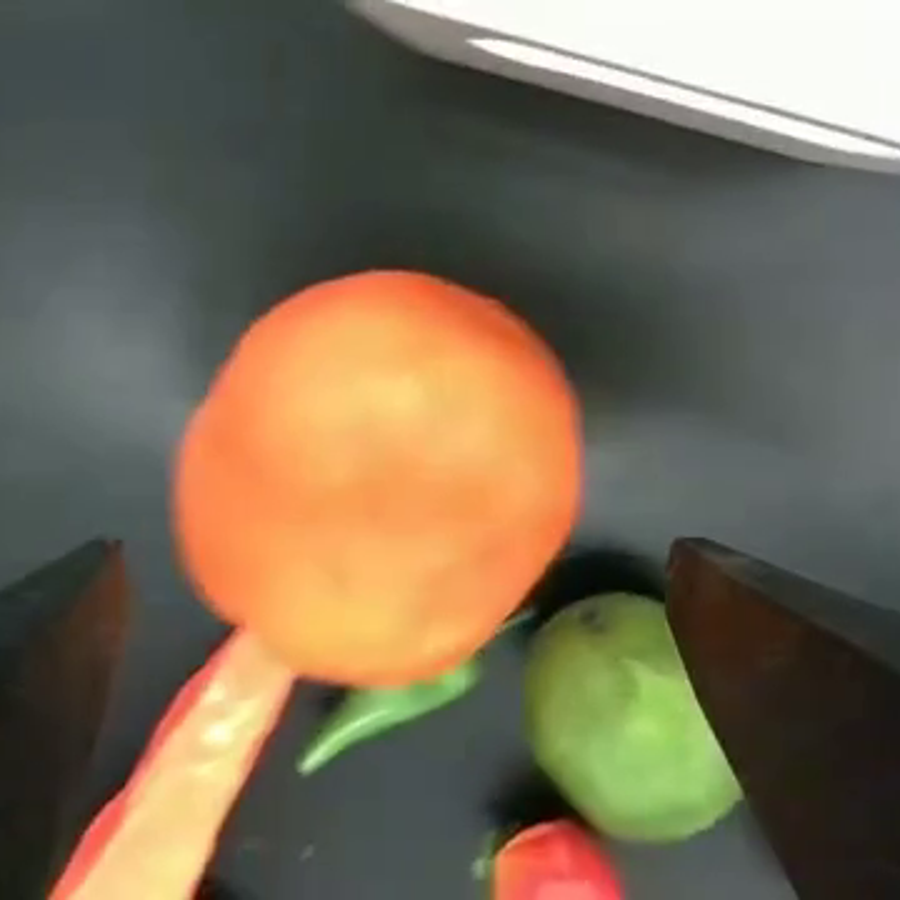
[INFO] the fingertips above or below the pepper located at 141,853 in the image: Above.
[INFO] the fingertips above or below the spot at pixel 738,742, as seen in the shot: Above.
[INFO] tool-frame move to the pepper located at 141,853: 6.1 cm to the left, then 11.1 cm down, then 5.9 cm forward.
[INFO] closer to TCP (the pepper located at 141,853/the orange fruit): The orange fruit.
